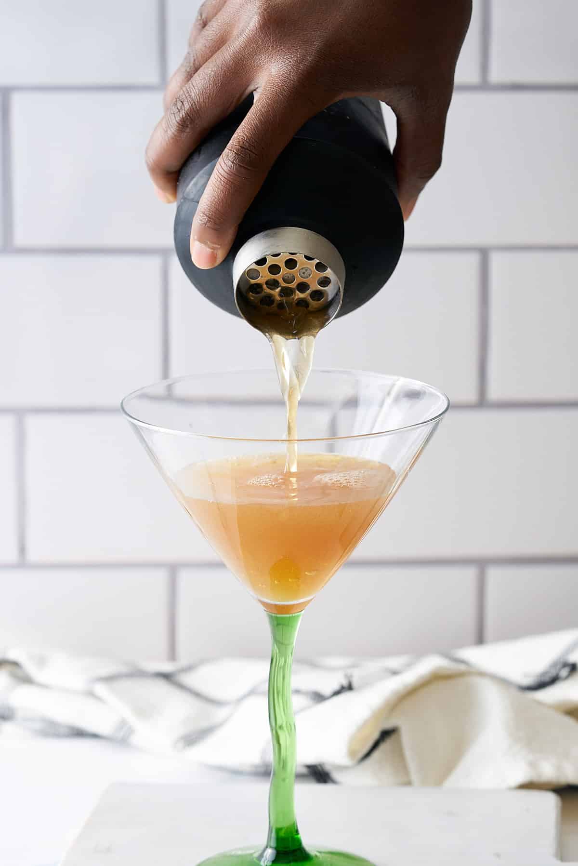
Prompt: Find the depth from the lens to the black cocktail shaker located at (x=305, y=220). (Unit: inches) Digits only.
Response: 19.8

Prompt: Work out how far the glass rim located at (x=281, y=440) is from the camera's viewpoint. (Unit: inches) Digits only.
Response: 20.2

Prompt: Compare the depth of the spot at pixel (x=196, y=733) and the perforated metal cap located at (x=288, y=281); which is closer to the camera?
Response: perforated metal cap located at (x=288, y=281)

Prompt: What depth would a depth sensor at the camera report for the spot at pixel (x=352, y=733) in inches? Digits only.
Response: 26.3

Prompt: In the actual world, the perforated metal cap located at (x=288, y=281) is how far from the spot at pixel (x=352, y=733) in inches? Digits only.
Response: 9.7

